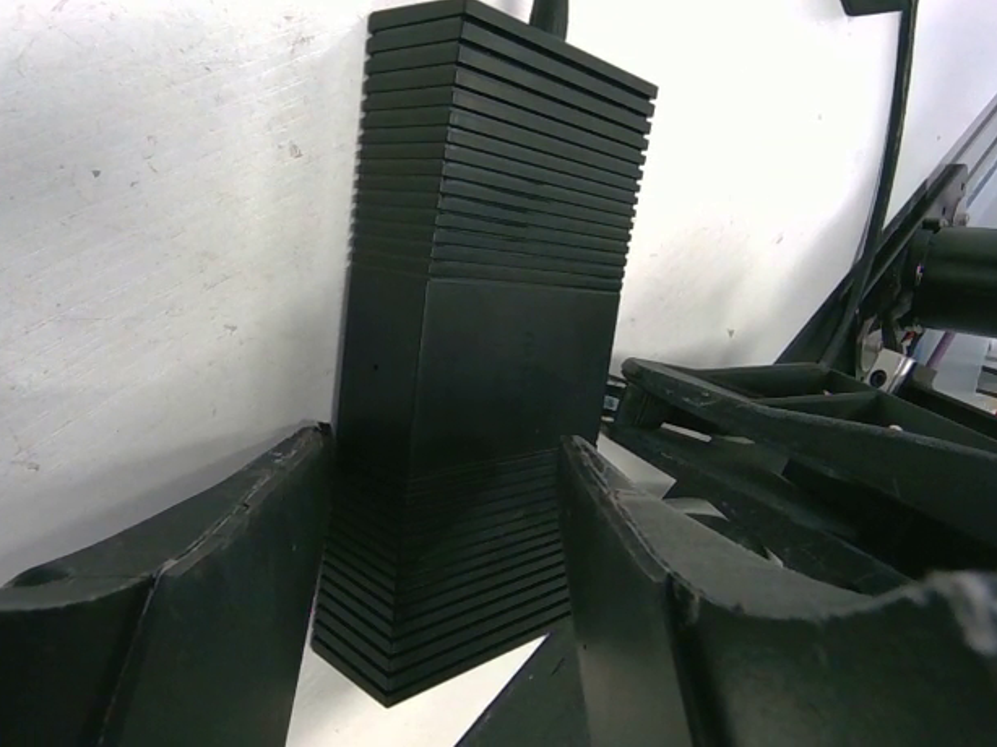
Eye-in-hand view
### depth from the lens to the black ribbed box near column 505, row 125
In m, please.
0.136 m

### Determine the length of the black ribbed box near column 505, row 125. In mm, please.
137 mm

